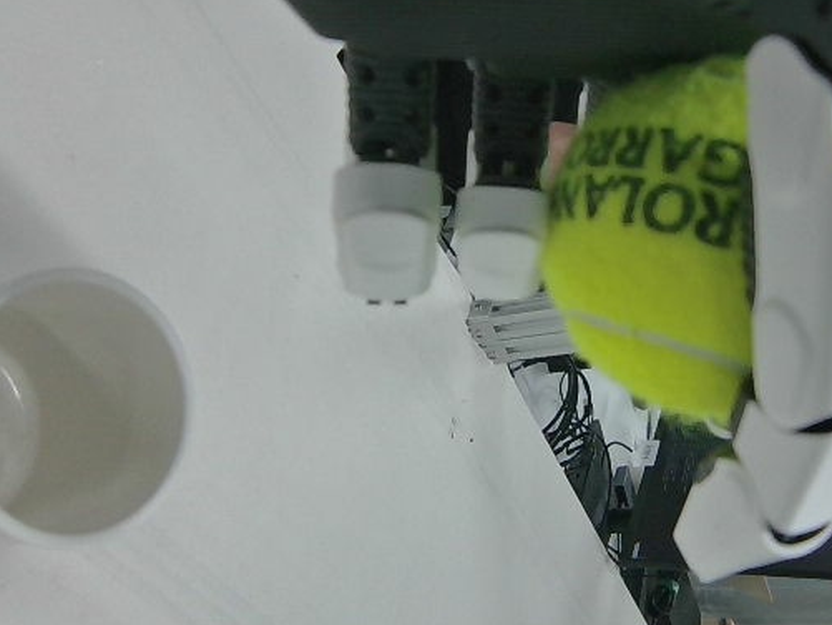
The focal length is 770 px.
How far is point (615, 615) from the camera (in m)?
1.052
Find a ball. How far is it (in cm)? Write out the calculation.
Location: (651, 220)
Opposite edges: (646, 77), (646, 401)
Size in pixels = 401 - 77 = 324 px
Real size ≈ 4.8 cm
Distance = focal length * real size / size in pixels = 770 * 4.8 / 324 = 11.4 cm
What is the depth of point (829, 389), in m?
0.087
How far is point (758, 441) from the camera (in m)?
0.098
